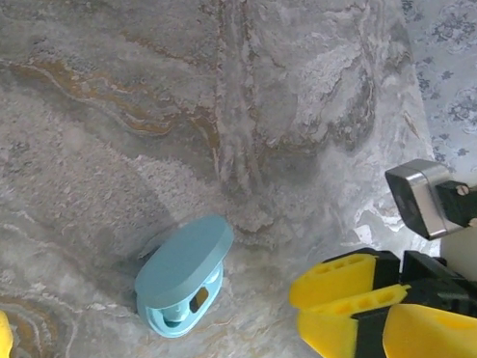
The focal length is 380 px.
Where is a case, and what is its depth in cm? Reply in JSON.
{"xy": [183, 277], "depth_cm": 17.3}
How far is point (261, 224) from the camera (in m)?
0.28
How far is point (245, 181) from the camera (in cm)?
27.4
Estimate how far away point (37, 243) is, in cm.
18.0
